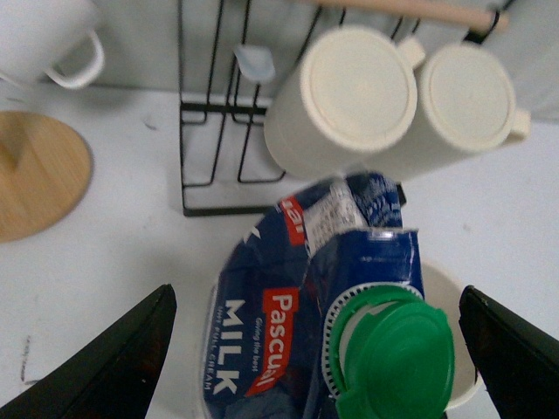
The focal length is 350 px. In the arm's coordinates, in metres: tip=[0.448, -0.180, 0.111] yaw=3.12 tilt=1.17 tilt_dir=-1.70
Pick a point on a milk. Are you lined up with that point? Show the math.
Milk: at (263, 341)
Going straight down, the gripper lands at: (310, 288)
Offset right in the image ≈ -0.002 m
Offset up in the image ≈ -0.001 m
Image right, in the arm's axes = (cos(yaw), sin(yaw)) = (cos(3.12), sin(3.12)) = (-1.000, 0.022)
Image up, in the arm's axes = (-sin(yaw), cos(yaw)) = (-0.022, -1.000)
Move = offset right × image right + offset up × image up = -0.002 × (-1.000, 0.022) + (-0.001) × (-0.022, -1.000) = (0.002, 0.001) m
New position = tip + move = (0.448, -0.180) + (0.002, 0.001) = (0.450, -0.179) m
Distance to move = √(0.002² + 0.001²) = 0.002 m
Lined up (within 0.02 m)? 0.002 < 0.02, so yes
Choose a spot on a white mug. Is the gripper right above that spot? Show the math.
White mug: at (44, 39)
Going straight down, the gripper lands at: (310, 288)
Offset right in the image ≈ -0.138 m
Offset up in the image ≈ 0.153 m
Image right, in the arm's axes = (cos(yaw), sin(yaw)) = (cos(3.12), sin(3.12)) = (-1.000, 0.022)
Image up, in the arm's axes = (-sin(yaw), cos(yaw)) = (-0.022, -1.000)
Move = offset right × image right + offset up × image up = -0.138 × (-1.000, 0.022) + 0.153 × (-0.022, -1.000) = (0.135, -0.156) m
New position = tip + move = (0.448, -0.180) + (0.135, -0.156) = (0.583, -0.336) m
Distance to move = √(0.135² + (-0.156)²) = 0.206 m
Lined up (within 0.02 m)? 0.206 ≥ 0.02, so no
